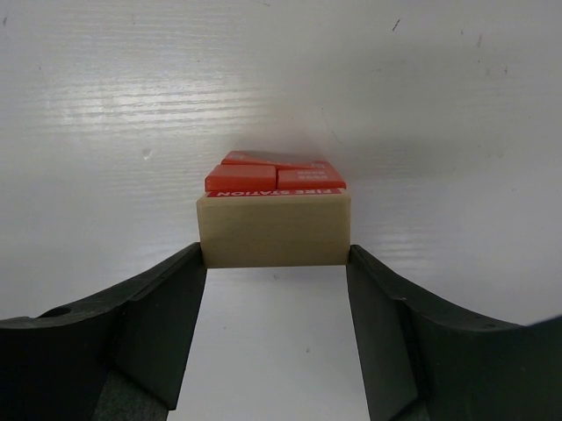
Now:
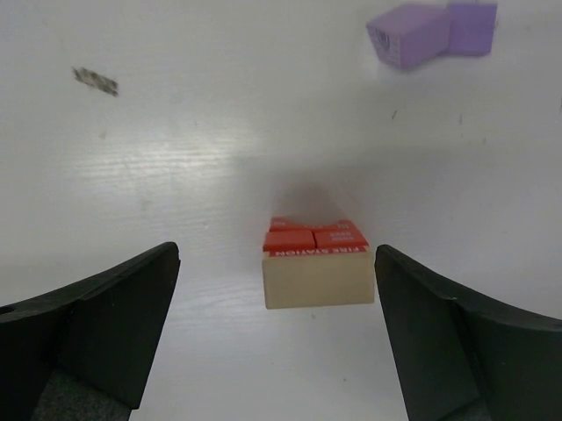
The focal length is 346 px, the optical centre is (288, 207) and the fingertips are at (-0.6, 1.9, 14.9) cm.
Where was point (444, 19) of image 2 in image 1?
out of view
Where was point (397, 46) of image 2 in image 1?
out of view
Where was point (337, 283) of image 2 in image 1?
[299, 235]
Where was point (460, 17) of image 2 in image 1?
out of view
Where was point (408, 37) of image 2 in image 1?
out of view
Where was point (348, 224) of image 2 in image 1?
[324, 164]
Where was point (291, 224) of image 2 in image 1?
[252, 159]
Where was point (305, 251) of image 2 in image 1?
[258, 192]
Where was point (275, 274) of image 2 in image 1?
[212, 219]
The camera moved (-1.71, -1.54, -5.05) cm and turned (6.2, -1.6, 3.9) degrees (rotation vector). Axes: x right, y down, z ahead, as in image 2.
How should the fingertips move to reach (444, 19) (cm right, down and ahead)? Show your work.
Match in image 1: out of view, so can't triangulate
Depth ≈ 18.6 cm
Right of the camera ≈ 8.5 cm
Down from the camera ≈ -10.3 cm
From the fingertips = (right, down, depth) - fingertips = (8.5, -10.3, 18.6) - (-0.6, 1.9, 14.9) = (9.1, -12.2, 3.7) cm
Would closing now pinch that exact spot? no
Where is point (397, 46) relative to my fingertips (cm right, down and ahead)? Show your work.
Match in image 1: out of view, so can't triangulate
Depth ≈ 19.3 cm
Right of the camera = (x - centre x) × depth / focal length = (397 - 288) × 19.3 / 346 = 6.1 cm
Down from the camera = (y - centre y) × depth / focal length = (46 - 207) × 19.3 / 346 = -9.0 cm
From the fingertips = (right, down, depth) - fingertips = (6.1, -9.0, 19.3) - (-0.6, 1.9, 14.9) = (6.7, -10.9, 4.4) cm
Would closing now pinch that exact spot? no
